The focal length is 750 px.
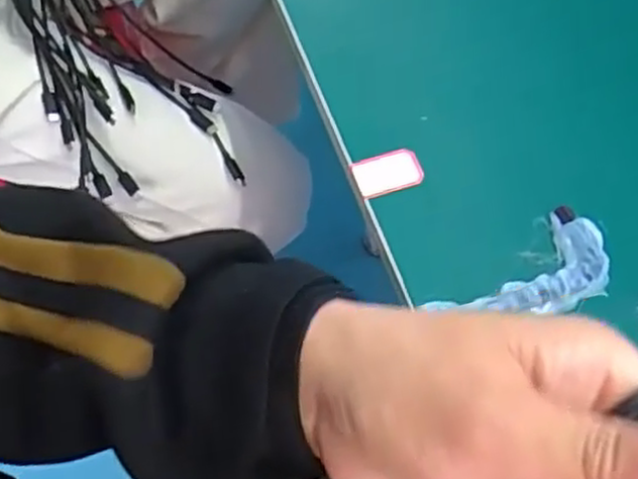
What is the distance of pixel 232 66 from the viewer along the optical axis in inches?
34.92

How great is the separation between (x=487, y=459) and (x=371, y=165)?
23.7 centimetres

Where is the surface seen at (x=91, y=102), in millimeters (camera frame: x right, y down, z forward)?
(-186, -112, 620)

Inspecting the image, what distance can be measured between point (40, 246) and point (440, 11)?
1.146ft

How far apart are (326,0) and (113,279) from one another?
351mm

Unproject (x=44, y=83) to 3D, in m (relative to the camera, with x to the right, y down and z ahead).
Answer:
(-0.236, -0.134, 0.654)

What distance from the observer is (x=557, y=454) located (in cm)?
17.9

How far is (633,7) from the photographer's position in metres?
0.484

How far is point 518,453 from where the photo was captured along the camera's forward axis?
0.181 m

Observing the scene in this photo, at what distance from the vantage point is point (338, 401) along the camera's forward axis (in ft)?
0.670

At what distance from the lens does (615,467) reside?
0.172 m

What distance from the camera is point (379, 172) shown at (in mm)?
398

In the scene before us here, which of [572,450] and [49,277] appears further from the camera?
[49,277]

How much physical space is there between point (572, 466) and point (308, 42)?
16.29 inches

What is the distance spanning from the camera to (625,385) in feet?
0.624

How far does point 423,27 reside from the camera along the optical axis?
0.519 metres

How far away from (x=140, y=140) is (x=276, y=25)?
271 millimetres

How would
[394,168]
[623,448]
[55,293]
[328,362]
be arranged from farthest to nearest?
[394,168], [55,293], [328,362], [623,448]

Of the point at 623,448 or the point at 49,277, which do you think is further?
the point at 49,277

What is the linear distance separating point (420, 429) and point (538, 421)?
0.029 meters

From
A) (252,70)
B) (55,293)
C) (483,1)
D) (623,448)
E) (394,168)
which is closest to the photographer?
(623,448)

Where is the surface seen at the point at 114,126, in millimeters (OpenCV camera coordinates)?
(-166, -91, 614)

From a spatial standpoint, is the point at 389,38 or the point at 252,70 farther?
the point at 252,70
